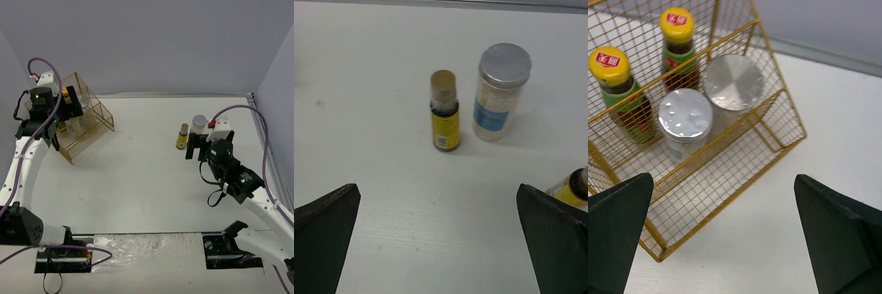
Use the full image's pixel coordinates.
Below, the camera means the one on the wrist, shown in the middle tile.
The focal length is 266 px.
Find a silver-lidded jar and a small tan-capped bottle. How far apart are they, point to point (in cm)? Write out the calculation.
Silver-lidded jar: at (500, 93), depth ≈ 30.1 cm
Small tan-capped bottle: at (444, 112), depth ≈ 31.7 cm
Offset across the image ≈ 6.7 cm
Depth offset = 31.7 - 30.1 = 1.6 cm
Distance = sqrt(offset across the image^2 + depth offset^2) = sqrt(6.7^2 + 1.6^2) = 6.9 cm
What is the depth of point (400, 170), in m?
0.406
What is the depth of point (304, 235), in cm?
9.1
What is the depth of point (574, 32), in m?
0.495
